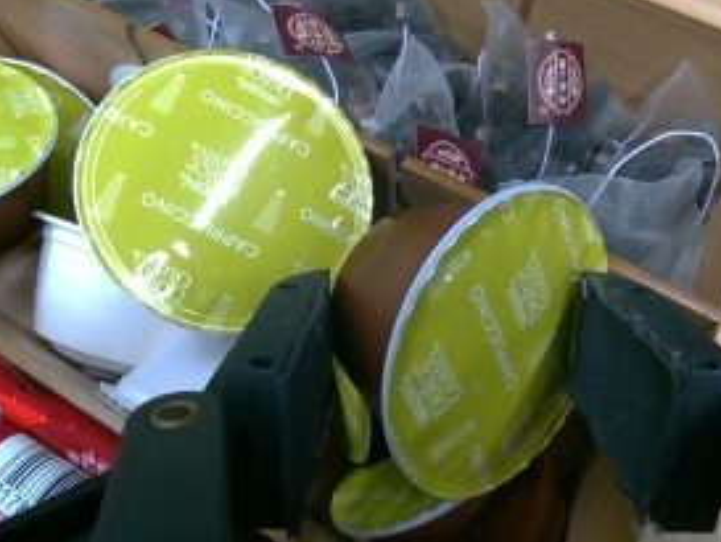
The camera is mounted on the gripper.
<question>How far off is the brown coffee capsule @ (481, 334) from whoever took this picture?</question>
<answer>That's 85 mm.</answer>
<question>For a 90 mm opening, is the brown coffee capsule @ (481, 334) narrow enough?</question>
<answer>yes</answer>
